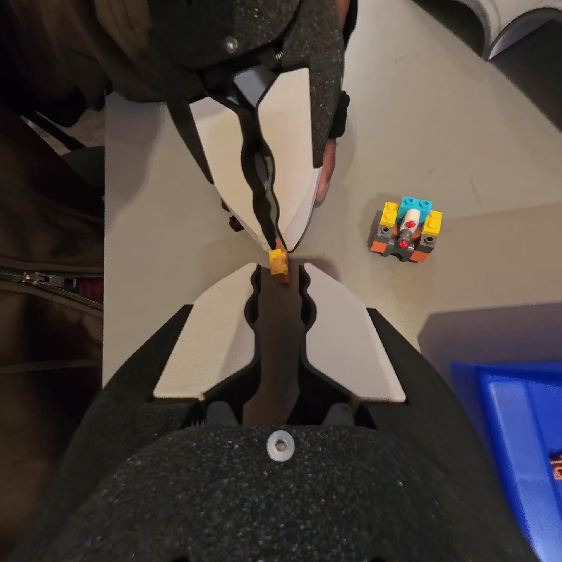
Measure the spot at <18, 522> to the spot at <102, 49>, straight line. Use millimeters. The Euclidean distance from the spot at <18, 522> to the spot at <102, 49> measures 334 millimeters.
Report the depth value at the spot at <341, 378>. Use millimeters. The spot at <341, 378> lies at roughly 68 millimeters from the camera.
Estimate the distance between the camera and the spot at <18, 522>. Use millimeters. The estimated depth of the spot at <18, 522> from the camera is 149 millimeters.
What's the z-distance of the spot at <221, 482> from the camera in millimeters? The spot at <221, 482> appears at a camera distance of 44 millimeters.
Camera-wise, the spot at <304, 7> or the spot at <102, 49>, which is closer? The nearer to the camera, of the spot at <304, 7> and the spot at <102, 49>, is the spot at <304, 7>.
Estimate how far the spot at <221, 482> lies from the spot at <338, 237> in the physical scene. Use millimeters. Straight-line distance, the spot at <338, 237> to the spot at <221, 482>: 152 millimeters.
